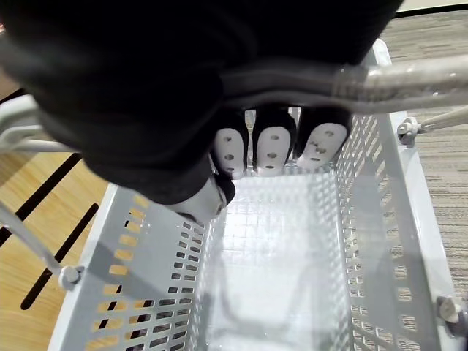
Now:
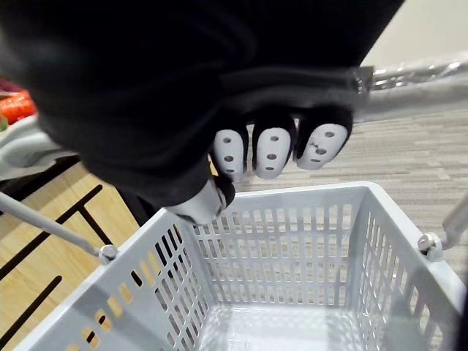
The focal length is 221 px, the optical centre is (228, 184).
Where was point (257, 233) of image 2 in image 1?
hidden
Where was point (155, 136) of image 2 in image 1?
on the gripper
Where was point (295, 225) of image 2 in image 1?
hidden
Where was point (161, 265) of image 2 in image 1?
hidden
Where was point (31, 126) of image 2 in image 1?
on the gripper
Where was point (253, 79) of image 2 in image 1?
on the gripper
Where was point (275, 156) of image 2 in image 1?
on the gripper
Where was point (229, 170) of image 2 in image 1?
on the gripper
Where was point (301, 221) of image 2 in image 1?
hidden
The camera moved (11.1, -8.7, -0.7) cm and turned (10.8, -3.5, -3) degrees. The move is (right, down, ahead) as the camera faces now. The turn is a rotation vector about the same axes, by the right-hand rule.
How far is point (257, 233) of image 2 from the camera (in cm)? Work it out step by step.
In image 1: hidden, so can't triangulate
Depth ≈ 29.8 cm
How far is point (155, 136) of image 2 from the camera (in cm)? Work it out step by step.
In image 1: it moves with the camera, so can't triangulate
Depth ≈ 5.7 cm
